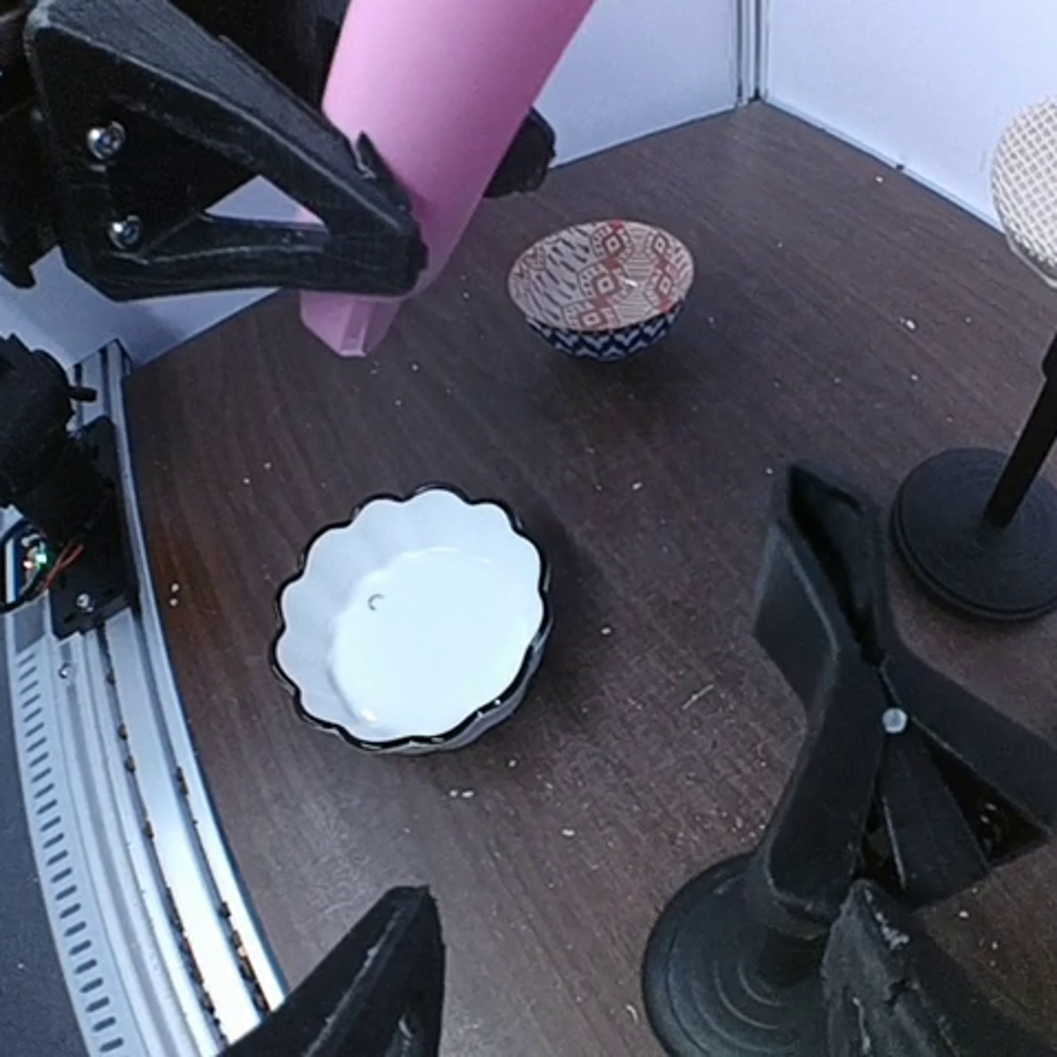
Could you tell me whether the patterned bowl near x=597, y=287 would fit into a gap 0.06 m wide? No
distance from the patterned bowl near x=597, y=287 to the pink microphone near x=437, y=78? 0.431 m
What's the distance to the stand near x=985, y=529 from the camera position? 0.367 m
